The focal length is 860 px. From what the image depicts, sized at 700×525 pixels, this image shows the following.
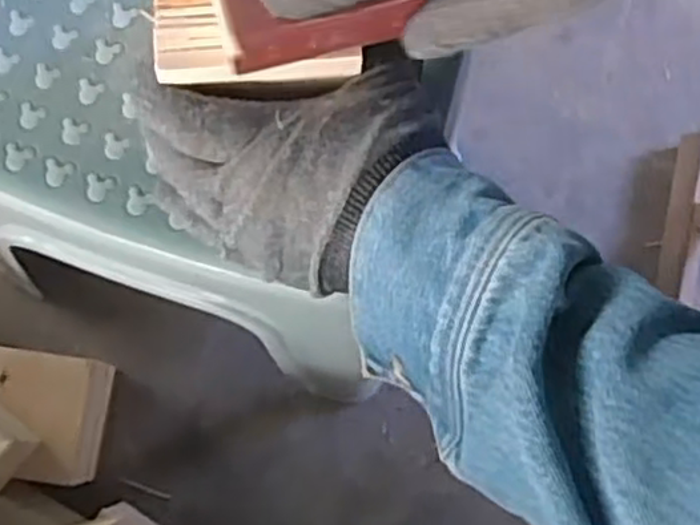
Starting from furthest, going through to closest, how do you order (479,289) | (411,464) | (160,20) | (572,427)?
(411,464) > (160,20) > (479,289) > (572,427)

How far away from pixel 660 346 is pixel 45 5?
36.9cm

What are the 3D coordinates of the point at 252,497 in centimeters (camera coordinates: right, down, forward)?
(-8.2, 19.3, 71.7)

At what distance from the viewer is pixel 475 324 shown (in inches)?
13.01

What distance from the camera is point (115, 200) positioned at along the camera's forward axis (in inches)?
17.71

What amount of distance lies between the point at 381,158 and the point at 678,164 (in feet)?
1.53

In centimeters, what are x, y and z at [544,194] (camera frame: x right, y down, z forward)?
(17.2, -6.1, 76.5)

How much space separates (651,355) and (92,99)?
12.52 inches

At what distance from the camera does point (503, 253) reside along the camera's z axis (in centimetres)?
32.5

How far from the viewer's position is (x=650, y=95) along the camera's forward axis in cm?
78.1

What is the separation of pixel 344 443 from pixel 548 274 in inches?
17.91

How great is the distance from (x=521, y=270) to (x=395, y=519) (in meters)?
0.44

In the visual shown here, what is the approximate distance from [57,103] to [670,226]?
0.51 m

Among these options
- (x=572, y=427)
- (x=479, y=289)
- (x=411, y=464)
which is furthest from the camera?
(x=411, y=464)

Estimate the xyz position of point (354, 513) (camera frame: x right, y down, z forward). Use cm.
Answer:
(0.3, 20.4, 71.5)

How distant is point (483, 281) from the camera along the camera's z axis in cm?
32.8

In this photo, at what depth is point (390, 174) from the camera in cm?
36.9

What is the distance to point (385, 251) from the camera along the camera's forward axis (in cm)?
36.0

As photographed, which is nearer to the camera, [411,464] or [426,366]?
[426,366]

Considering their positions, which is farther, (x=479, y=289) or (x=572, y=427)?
(x=479, y=289)

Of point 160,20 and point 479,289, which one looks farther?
point 160,20

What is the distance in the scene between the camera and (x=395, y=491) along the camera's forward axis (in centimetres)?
71.7

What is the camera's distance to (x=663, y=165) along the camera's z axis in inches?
30.77
